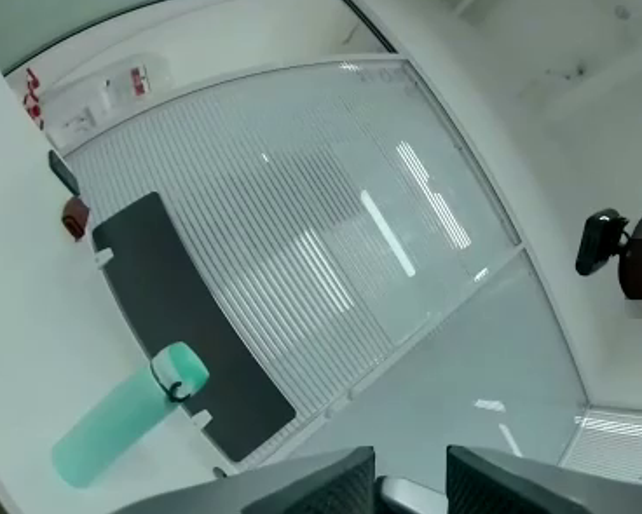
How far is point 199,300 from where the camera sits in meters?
0.785

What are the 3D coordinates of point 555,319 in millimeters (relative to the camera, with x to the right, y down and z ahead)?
(1329, 307, 1087)

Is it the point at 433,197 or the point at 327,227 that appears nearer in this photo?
the point at 327,227

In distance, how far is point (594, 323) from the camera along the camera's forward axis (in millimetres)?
1140

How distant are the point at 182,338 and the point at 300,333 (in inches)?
13.74

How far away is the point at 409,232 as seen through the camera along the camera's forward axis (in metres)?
1.032

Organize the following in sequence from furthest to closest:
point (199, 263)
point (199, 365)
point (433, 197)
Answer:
point (433, 197) > point (199, 263) > point (199, 365)

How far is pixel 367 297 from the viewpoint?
91.3 cm

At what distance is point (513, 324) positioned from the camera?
1011 millimetres

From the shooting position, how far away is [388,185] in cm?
108.0

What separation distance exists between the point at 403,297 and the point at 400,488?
2.755 ft

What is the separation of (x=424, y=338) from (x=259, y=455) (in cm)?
69.9

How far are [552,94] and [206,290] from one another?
2.563 meters

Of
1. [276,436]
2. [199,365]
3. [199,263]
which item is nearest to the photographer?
[199,365]

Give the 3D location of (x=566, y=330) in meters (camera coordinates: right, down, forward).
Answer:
(1.415, 0.372, 1.060)

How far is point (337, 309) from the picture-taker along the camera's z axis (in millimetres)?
881

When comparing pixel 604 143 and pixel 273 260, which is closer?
pixel 273 260

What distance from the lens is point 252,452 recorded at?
0.671 m

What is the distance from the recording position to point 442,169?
1185 millimetres

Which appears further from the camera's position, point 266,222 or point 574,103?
point 574,103

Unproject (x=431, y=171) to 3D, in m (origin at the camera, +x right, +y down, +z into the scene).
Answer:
(0.485, -0.418, 1.164)

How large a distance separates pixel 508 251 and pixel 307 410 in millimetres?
1203

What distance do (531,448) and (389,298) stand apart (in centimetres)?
113.9
